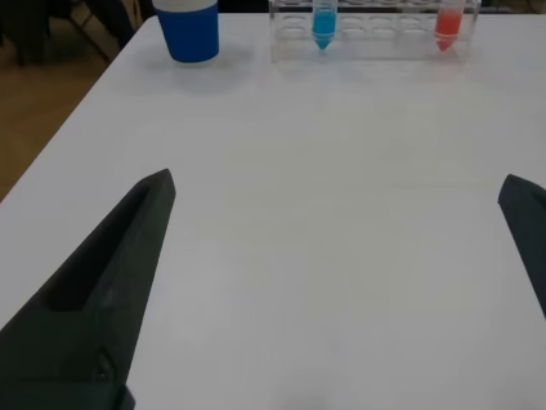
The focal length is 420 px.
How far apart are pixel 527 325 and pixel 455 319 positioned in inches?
1.66

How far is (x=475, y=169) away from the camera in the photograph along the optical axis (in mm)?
342

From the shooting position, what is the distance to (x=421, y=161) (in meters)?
0.352

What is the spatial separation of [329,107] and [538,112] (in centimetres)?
21.2

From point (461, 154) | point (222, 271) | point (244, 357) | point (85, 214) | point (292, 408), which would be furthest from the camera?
point (461, 154)

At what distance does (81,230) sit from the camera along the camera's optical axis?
314 millimetres

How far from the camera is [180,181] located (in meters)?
0.347

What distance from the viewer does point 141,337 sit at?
248 mm

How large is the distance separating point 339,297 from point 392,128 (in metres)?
0.198

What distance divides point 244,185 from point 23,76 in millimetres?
2215

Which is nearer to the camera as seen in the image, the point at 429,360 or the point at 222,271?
the point at 429,360

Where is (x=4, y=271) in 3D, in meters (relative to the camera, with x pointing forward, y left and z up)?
(0.289, 0.179, -0.044)

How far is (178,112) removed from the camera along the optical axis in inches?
16.76

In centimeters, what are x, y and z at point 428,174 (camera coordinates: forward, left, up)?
(34.0, -13.0, 2.5)

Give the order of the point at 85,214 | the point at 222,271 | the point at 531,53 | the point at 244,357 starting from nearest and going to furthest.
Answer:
the point at 244,357 → the point at 222,271 → the point at 85,214 → the point at 531,53

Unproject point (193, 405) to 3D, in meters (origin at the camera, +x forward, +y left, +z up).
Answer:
(0.218, 0.041, -0.104)

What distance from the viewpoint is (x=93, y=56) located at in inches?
88.90

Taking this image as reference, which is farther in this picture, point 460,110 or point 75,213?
point 460,110

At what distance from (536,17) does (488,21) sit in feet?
0.253

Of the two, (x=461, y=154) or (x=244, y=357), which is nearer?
(x=244, y=357)

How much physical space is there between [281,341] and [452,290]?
113 mm

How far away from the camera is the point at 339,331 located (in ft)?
0.797

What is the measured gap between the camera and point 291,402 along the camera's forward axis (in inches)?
8.49
